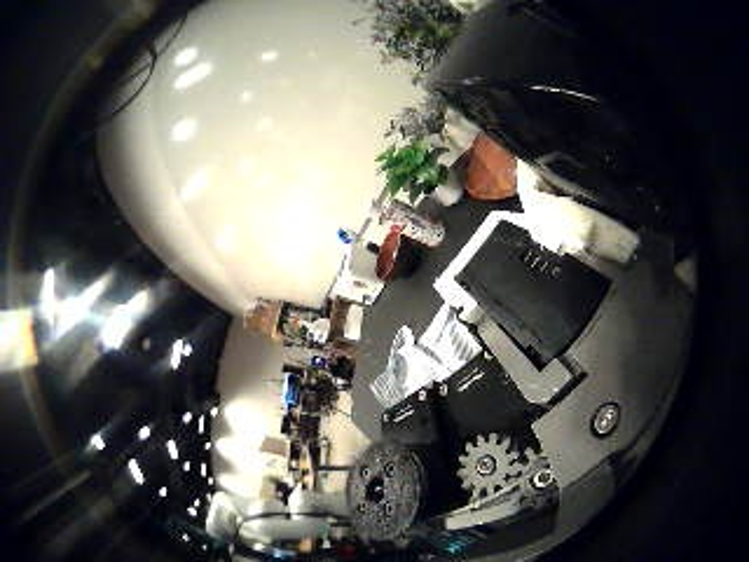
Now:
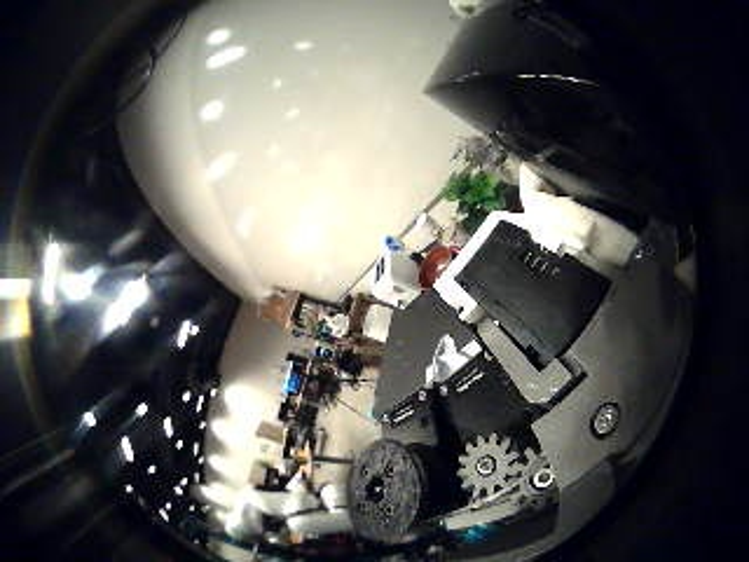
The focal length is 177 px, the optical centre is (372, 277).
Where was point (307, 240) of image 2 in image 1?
[276, 246]
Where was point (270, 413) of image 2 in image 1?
[272, 427]
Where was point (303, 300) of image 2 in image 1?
[286, 309]
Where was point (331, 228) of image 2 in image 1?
[295, 231]
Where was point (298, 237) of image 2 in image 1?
[267, 245]
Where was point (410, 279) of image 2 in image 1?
[370, 272]
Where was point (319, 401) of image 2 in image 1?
[320, 411]
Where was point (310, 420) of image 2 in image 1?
[313, 430]
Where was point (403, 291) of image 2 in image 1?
[364, 285]
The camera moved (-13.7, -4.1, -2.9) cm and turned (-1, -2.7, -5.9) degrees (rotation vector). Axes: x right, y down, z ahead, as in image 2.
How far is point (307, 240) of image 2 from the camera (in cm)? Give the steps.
Match in image 1: (276, 246)
Lens distortion: too large to triangulate
Depth by eye: about 124.7 cm
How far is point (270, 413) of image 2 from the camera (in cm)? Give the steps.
Match in image 1: (272, 427)
Lens distortion: too large to triangulate
Depth by eye: about 390.5 cm
